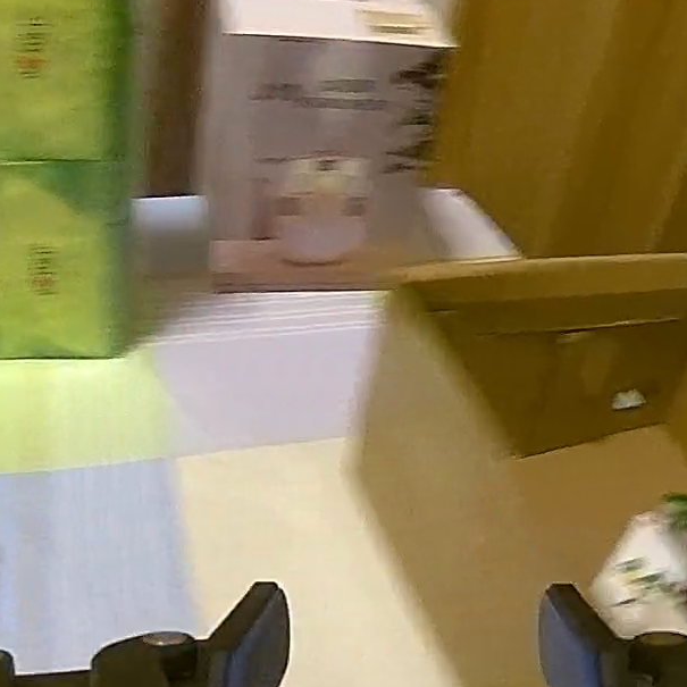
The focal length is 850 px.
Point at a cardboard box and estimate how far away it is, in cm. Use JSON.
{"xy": [323, 80], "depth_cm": 46.9}
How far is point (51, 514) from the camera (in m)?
0.383
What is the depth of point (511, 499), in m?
0.281
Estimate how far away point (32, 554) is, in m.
0.362
